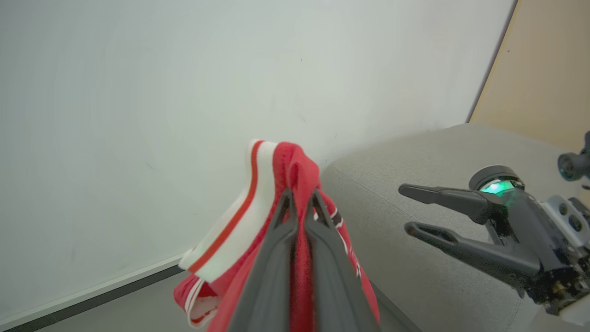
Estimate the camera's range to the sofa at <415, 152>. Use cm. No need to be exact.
77 cm.

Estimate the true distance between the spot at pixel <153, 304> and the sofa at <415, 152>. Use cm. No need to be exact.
94 cm.

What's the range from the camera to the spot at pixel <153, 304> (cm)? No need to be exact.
63 cm.

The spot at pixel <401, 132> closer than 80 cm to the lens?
No.

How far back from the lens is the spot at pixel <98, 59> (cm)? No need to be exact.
39 cm.

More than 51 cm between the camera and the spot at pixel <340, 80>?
Yes.

